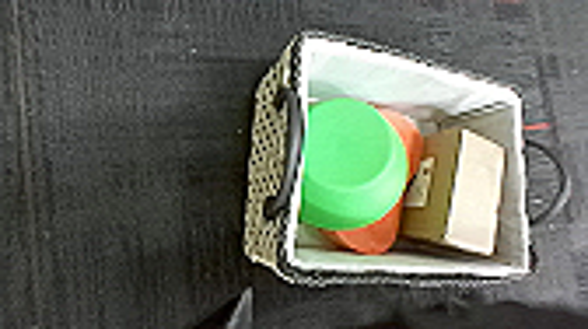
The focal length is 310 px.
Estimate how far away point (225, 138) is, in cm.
48.5
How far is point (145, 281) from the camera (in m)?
0.424
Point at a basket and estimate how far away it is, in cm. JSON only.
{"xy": [271, 166], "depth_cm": 39.7}
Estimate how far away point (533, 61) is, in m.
0.786
